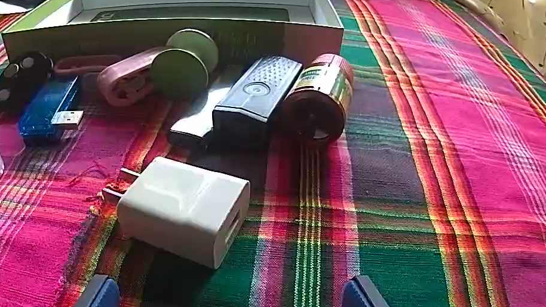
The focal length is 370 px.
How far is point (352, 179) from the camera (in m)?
0.159
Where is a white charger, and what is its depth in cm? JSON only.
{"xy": [185, 209], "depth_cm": 12.3}
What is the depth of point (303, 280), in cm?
12.5
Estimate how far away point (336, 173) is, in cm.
16.1
